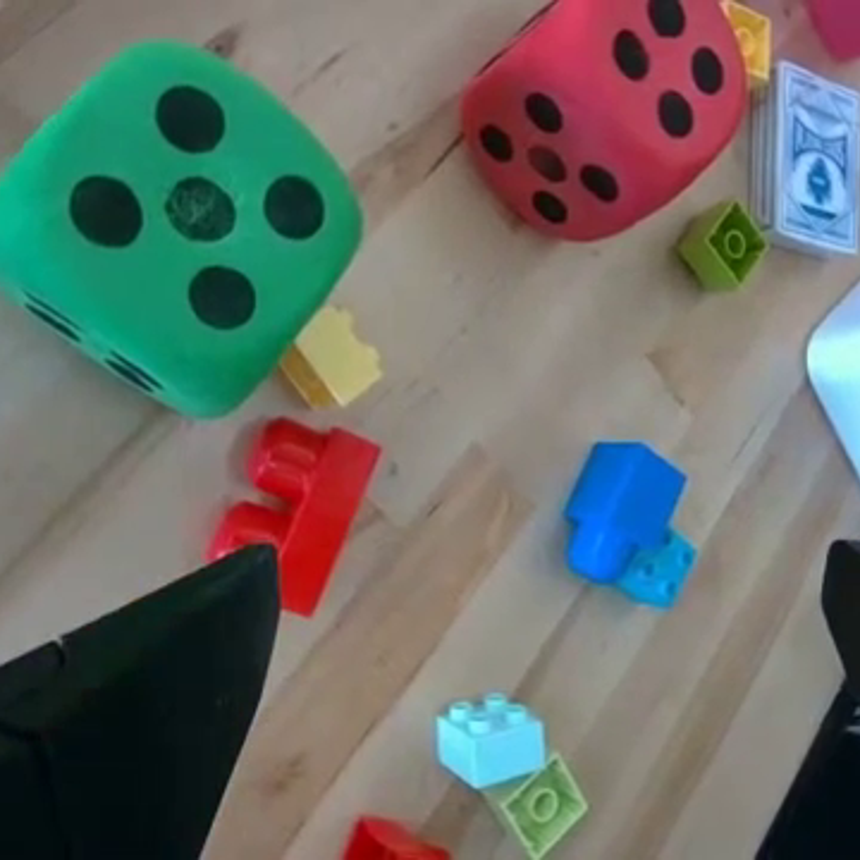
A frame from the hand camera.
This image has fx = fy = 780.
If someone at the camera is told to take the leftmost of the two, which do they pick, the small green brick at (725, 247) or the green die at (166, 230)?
the green die
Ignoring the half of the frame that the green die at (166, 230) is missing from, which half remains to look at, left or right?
left
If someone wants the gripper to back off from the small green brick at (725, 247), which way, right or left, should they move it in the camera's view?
left
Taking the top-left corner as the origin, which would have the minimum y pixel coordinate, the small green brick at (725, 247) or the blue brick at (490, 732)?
the small green brick
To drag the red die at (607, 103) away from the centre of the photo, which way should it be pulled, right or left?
right
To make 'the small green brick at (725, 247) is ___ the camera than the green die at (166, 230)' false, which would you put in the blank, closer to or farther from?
closer to
